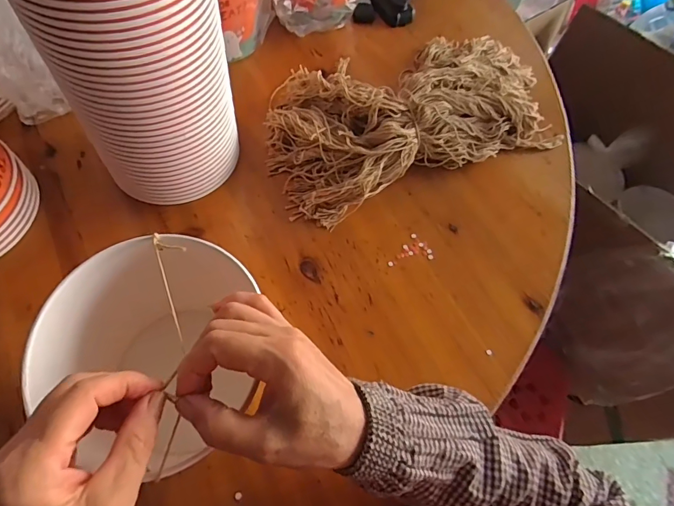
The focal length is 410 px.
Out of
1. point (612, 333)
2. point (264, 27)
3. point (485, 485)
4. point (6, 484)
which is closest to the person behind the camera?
point (6, 484)

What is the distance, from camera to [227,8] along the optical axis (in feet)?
1.69

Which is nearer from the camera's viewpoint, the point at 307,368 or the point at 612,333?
the point at 307,368

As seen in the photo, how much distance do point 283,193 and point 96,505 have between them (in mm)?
372

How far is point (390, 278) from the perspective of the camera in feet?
1.54

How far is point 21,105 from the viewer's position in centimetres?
47.8

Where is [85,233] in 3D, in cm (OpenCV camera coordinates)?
(-29.3, -2.3, 45.3)

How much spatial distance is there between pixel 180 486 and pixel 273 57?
565 mm

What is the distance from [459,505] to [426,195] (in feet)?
1.11

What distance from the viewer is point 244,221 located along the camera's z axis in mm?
483

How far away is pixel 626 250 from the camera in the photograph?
627 mm

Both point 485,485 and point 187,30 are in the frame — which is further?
point 187,30

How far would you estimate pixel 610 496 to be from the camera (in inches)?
12.75

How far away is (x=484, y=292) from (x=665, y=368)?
388 millimetres

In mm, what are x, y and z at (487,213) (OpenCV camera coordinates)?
(179, -49, 514)

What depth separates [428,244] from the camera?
49.2 cm

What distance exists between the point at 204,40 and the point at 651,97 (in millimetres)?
1019

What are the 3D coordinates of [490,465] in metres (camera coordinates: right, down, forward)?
(0.101, 0.142, 0.296)

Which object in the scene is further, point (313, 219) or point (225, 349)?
point (313, 219)

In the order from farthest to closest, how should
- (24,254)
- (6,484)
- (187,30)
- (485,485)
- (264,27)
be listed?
1. (264,27)
2. (24,254)
3. (187,30)
4. (485,485)
5. (6,484)

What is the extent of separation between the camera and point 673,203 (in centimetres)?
94.5

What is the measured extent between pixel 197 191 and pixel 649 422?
2.665ft

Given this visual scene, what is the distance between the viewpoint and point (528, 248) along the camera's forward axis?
1.619 ft
